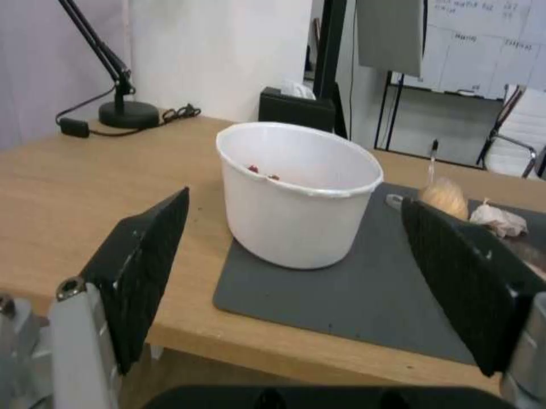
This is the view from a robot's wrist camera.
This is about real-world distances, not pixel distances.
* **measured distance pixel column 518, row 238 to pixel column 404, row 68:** 146.1 cm
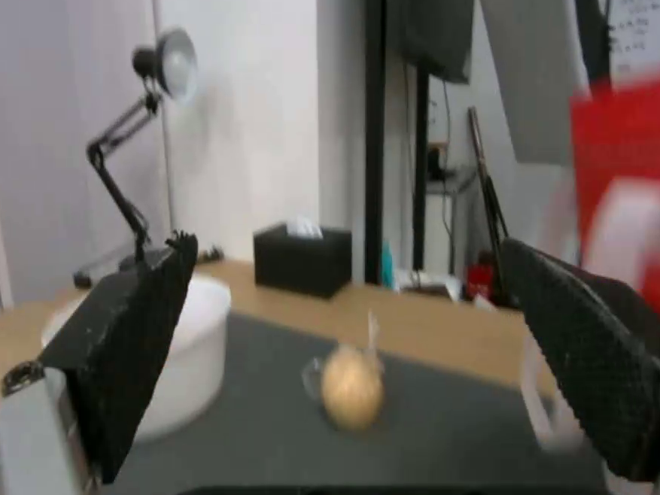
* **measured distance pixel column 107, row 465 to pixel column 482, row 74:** 290.8 cm
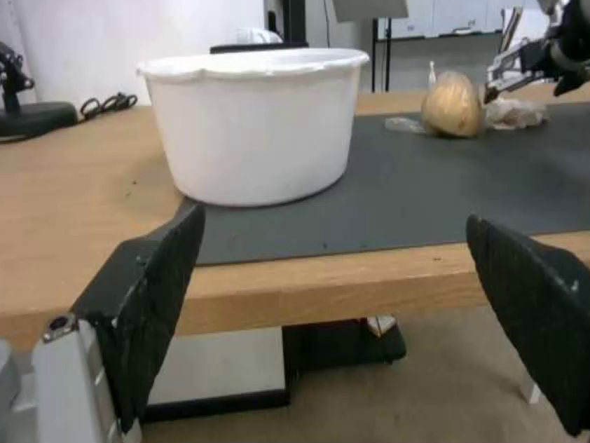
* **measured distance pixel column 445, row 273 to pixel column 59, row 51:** 90.0 cm
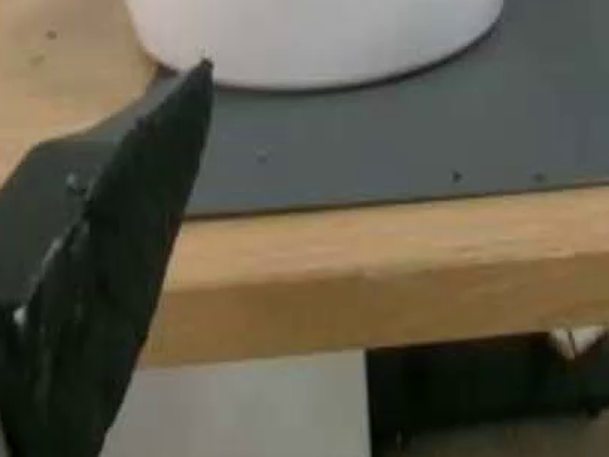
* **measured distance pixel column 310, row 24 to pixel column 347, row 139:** 4.0 cm
